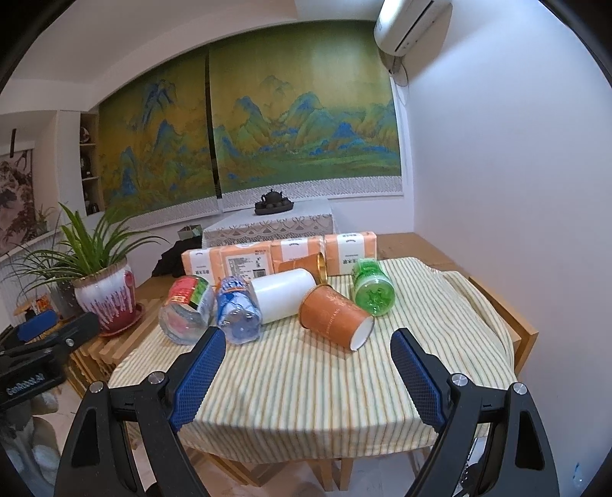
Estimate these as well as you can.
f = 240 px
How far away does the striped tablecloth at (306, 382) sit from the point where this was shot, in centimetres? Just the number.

25.2

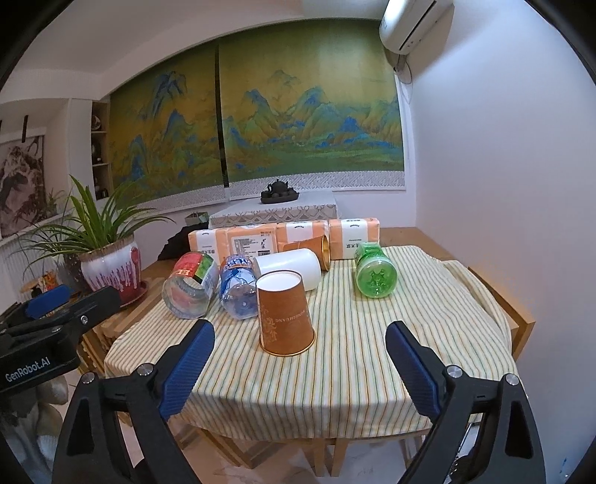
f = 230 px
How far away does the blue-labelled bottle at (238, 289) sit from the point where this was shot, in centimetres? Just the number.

30.4

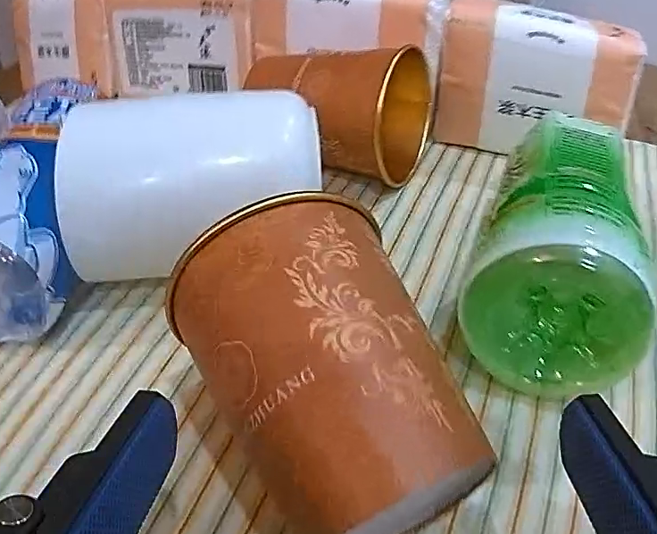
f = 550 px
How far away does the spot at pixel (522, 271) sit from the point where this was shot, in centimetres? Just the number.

15.6

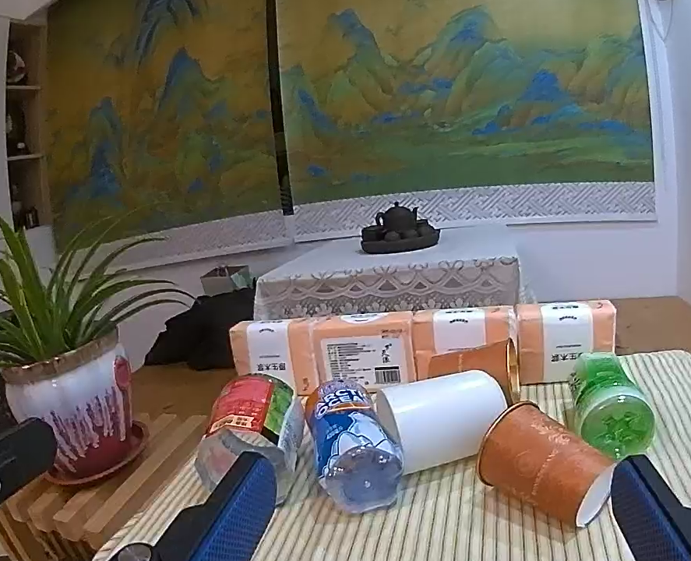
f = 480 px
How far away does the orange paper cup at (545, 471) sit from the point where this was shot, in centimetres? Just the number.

27.5

